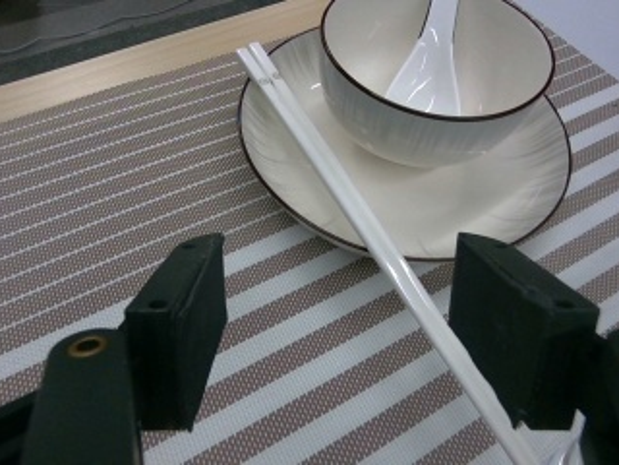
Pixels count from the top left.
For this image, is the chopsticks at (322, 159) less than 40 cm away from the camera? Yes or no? Yes
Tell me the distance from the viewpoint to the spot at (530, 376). 7.4 cm
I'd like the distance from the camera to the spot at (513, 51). 22.2 cm
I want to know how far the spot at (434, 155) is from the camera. 19.8 cm
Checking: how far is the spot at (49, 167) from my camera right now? 24.0 cm
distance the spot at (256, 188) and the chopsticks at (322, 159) 5.5 cm
